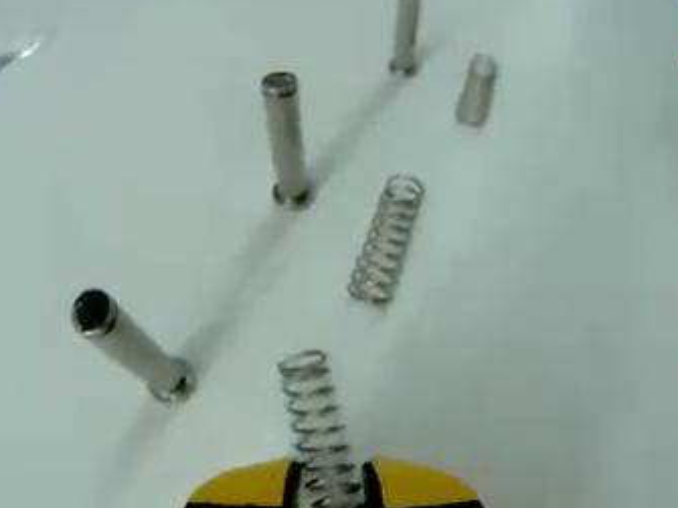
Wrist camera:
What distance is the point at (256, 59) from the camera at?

approx. 0.233m

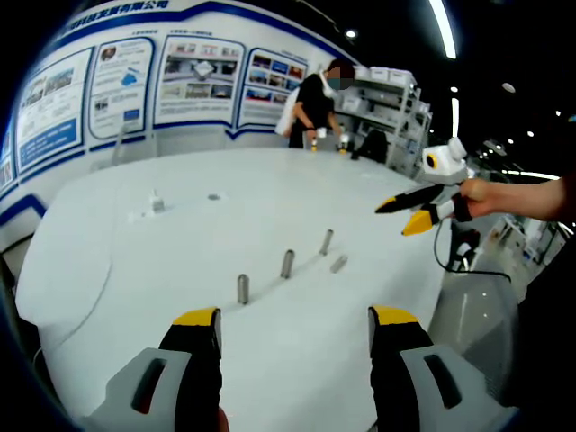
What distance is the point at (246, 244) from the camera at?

approx. 0.374m

